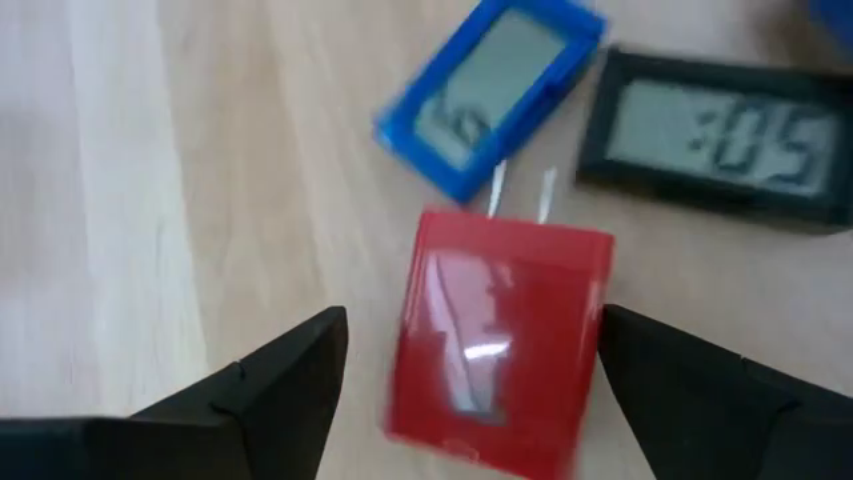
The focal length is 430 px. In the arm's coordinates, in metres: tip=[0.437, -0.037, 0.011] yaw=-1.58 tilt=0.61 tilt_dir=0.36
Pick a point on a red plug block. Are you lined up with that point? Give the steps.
Red plug block: at (508, 278)
Where the gripper would land if lowered vertically: (470, 320)
Error right in the picture ~ 0.011 m
Error up in the picture ~ 0.008 m
Picture right, in the arm's axes = (cos(yaw), sin(yaw)) = (cos(-1.58), sin(-1.58)) = (-0.009, -1.000)
Picture up, in the arm's axes = (-sin(yaw), cos(yaw)) = (1.000, -0.009)
Move = error right * picture right + error up * picture up = 0.011 * (-0.009, -1.000) + 0.008 * (1.000, -0.009) = (0.008, -0.011) m
New position = tip + move = (0.437, -0.037) + (0.008, -0.011) = (0.445, -0.048) m
Length of the move = sqrt(0.008**2 + (-0.011)**2) = 0.014 m
Lined up (within 0.02 m)? 0.014 < 0.02, so yes
